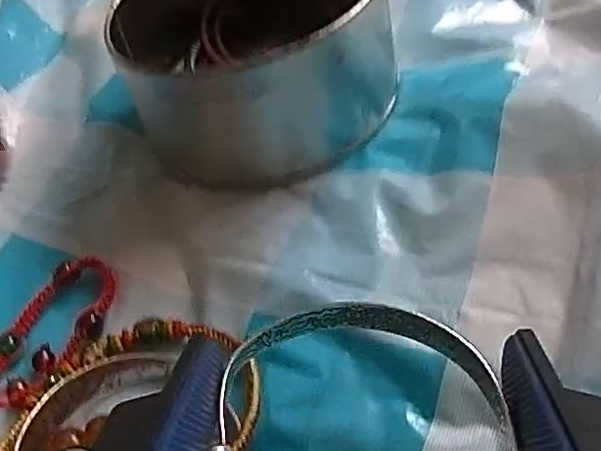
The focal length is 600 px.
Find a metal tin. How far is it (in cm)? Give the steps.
Position in the image: (269, 118)
Edges: (132, 98), (389, 13)
Span in pixels = √((389 − 132)² + (98 − 13)²) = 271 px
Real span ≈ 8.4 cm
Depth = focal length × real span ÷ span in pixels = 600 × 8.4 ÷ 271 = 18.6 cm
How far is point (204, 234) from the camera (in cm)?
18.7
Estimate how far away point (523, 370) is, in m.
0.102
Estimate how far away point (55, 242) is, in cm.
19.5
